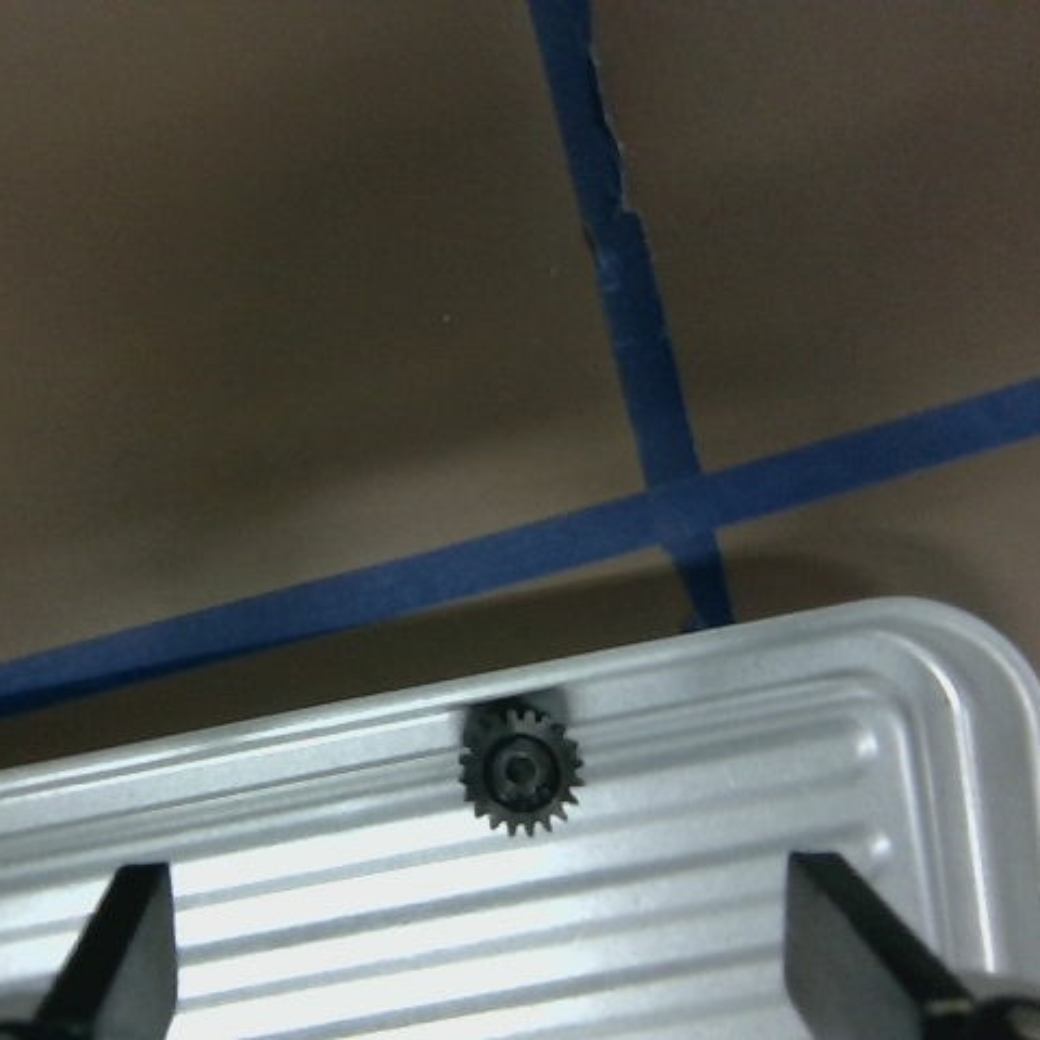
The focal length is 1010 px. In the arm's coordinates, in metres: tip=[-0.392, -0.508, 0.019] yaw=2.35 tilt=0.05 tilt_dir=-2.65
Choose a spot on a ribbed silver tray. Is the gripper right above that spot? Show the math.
Ribbed silver tray: at (352, 889)
Where the gripper would land: (461, 826)
Gap right in the image ≈ -0.020 m
Gap up in the image ≈ -0.012 m
Image right, in the arm's axes = (cos(yaw), sin(yaw)) = (cos(2.35), sin(2.35)) = (-0.703, 0.711)
Image up, in the arm's axes = (-sin(yaw), cos(yaw)) = (-0.711, -0.703)
Move = gap right · image right + gap up · image up = -0.020 · (-0.703, 0.711) + (-0.012) · (-0.711, -0.703) = (0.023, -0.006) m
Target = tip + move = (-0.392, -0.508) + (0.023, -0.006) = (-0.369, -0.514) m
Distance to move = √(0.023² + (-0.006)²) = 0.024 m
Lined up (within 0.02 m)? 0.024 ≥ 0.02, so no
